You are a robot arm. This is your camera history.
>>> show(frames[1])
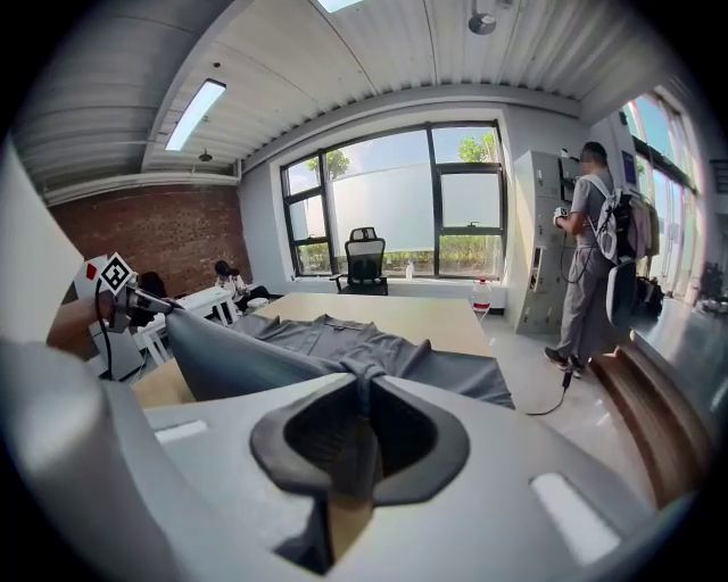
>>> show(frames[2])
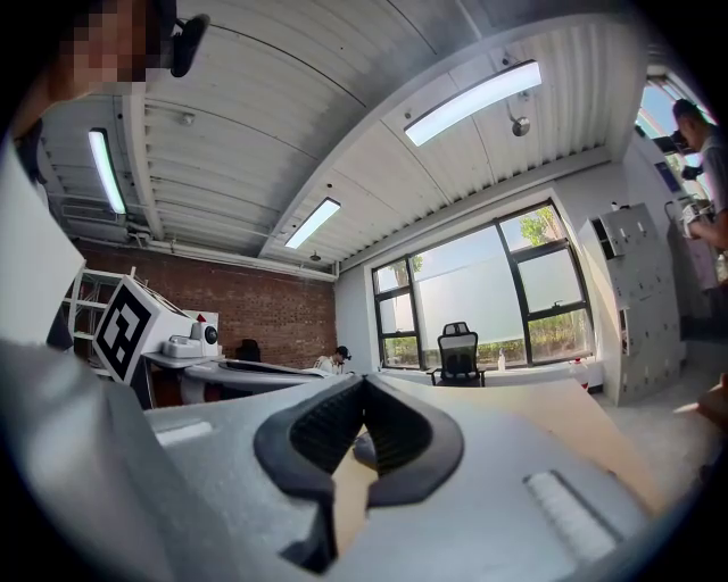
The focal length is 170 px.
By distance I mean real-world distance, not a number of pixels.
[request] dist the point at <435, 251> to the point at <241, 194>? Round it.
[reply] About 3.2 m apart.
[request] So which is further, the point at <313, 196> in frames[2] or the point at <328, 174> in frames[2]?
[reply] I'd go with the point at <313, 196> in frames[2].
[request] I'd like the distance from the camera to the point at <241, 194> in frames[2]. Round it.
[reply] 1.8 m from the camera.
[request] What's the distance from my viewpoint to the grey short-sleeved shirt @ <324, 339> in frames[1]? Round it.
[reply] About 0.5 m from the camera.
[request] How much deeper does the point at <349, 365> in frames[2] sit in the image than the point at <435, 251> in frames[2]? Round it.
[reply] by 0.7 m
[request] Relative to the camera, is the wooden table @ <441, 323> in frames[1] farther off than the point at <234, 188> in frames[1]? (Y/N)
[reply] N
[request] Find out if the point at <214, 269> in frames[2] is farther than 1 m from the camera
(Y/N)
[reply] Y
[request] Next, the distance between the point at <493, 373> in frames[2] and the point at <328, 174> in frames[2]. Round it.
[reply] It comes to 3.3 m.
